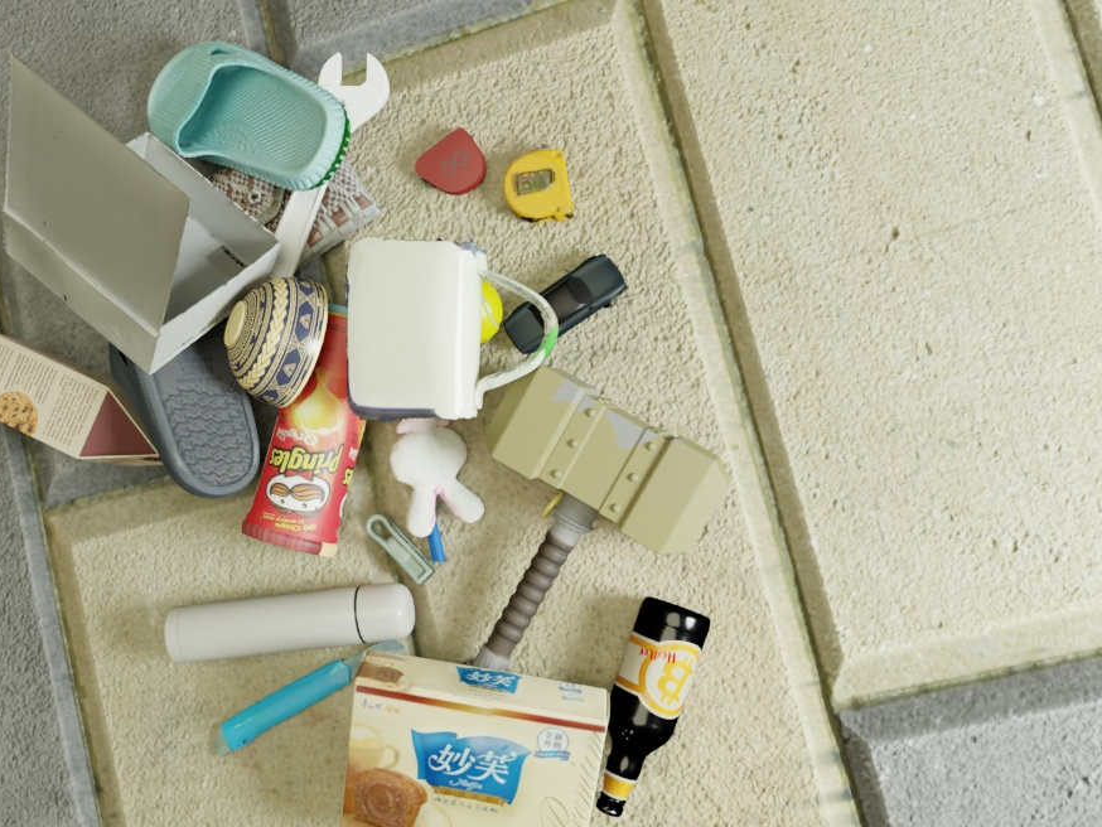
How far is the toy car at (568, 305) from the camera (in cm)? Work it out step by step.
Edges: (511, 342), (618, 269)
Real size across the view ≈ 11.4 cm
Size in pixels = √((618 - 511)² + (342 - 269)²) = 130 px
Focal length ≈ 1160 px
Distance = focal length × real size / size in pixels = 1160 × 11.4 / 130 = 101.7 cm
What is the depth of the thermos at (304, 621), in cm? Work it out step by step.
Edges: (163, 636), (414, 609)
Real size across the view ≈ 22.7 cm
Size in pixels = √((414 - 163)² + (636 - 609)²) = 252 px
Distance = focal length × real size / size in pixels = 1160 × 22.7 / 252 = 104.5 cm
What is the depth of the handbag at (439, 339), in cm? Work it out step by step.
Edges: (348, 329), (558, 329)
Real size across the view ≈ 17.3 cm
Size in pixels = 558 - 348 = 210 px
Distance = focal length × real size / size in pixels = 1160 × 17.3 / 210 = 95.6 cm
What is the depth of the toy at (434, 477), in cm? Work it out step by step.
Edges: (399, 423), (430, 533)
Real size across the view ≈ 10.1 cm
Size in pixels = √((430 - 399)² + (533 - 423)²) = 114 px
Distance = focal length × real size / size in pixels = 1160 × 10.1 / 114 = 102.8 cm
